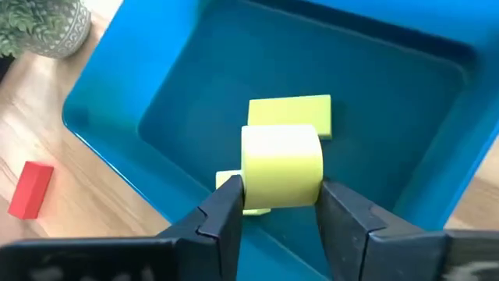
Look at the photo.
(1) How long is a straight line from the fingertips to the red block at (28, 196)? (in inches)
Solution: Around 12.2 inches, I'd say.
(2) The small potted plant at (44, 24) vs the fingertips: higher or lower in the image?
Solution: The small potted plant at (44, 24) is higher in the image.
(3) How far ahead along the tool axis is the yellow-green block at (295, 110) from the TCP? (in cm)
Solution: Estimated 8.2 centimetres.
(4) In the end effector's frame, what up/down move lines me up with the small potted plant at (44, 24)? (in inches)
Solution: Shift 3.0 inches up.
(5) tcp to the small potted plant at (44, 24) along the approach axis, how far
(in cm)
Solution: About 17.6 centimetres, forward only.
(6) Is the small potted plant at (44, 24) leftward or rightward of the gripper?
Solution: Left, as far as I can tell.
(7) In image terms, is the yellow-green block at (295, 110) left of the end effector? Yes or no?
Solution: No
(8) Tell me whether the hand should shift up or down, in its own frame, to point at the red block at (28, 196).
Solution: Shift down.
